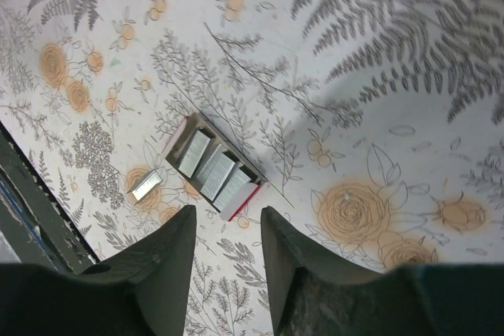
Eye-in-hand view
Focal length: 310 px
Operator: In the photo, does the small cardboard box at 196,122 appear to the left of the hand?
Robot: yes
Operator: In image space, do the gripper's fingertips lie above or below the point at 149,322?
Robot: above
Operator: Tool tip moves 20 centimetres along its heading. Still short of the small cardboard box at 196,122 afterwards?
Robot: no
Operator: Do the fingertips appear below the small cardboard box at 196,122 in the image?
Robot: yes
